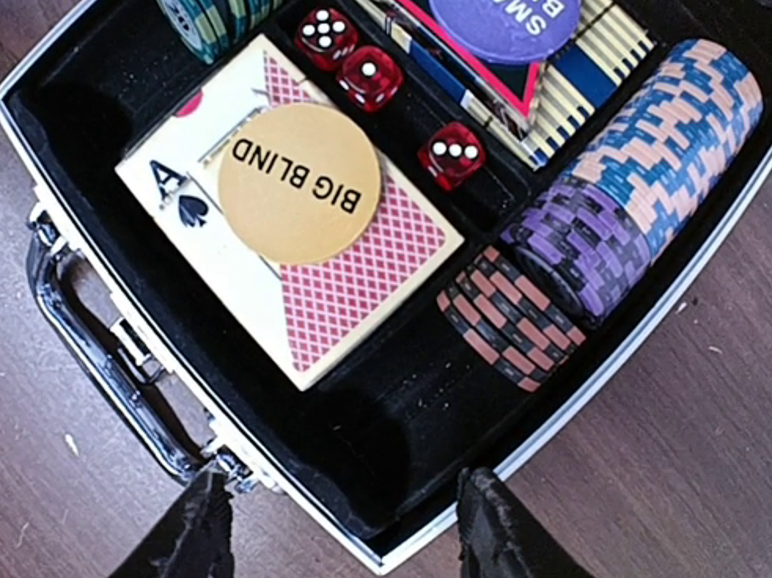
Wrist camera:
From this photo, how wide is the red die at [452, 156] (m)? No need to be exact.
0.02 metres

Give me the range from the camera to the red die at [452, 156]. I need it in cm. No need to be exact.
16 centimetres

